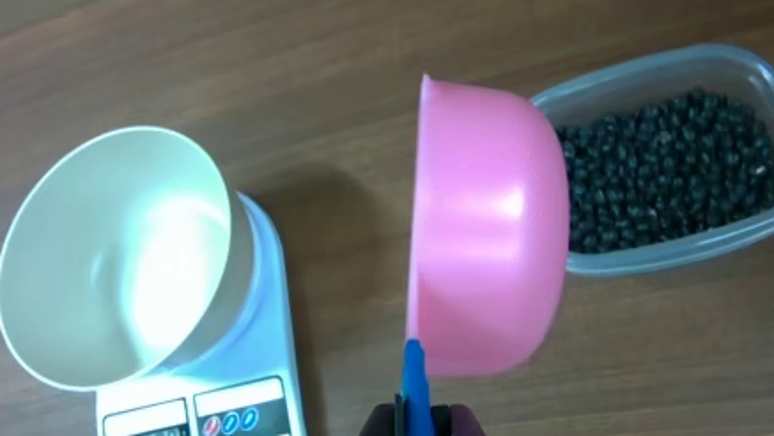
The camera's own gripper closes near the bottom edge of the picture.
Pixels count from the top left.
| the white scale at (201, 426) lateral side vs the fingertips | left |
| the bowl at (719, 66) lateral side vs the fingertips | right |
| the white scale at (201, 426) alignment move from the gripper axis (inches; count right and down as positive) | -6.0, 8.5 |
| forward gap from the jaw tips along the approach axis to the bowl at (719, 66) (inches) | 10.7 |
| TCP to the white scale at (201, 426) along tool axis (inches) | 8.8 |
